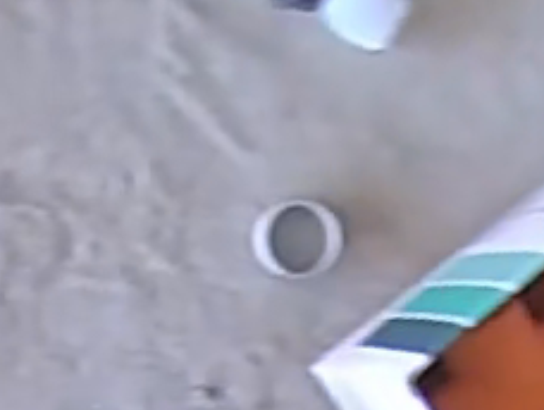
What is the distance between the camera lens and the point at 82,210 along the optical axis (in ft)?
1.617

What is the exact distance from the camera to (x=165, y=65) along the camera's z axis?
502 mm

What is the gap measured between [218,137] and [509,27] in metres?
0.120

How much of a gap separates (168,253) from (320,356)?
68mm

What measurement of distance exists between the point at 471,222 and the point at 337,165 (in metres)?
0.056

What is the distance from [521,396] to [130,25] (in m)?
0.193

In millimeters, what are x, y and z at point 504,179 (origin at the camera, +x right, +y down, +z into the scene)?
(87, -9, 526)

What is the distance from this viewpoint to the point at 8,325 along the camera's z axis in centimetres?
48.7

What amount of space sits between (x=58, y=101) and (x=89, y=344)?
0.090 metres

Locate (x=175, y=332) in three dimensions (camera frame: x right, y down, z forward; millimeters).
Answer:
(-36, 47, 501)

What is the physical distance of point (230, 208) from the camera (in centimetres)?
50.5

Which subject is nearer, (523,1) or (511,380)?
(511,380)

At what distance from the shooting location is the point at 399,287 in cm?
51.6

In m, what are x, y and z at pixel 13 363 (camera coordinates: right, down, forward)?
(-0.094, 0.058, 0.487)

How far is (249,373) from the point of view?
19.90 inches

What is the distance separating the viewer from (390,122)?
51.7 cm

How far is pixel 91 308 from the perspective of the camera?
0.494m

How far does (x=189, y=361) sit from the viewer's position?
0.501m

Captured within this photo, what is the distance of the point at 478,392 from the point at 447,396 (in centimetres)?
1.1
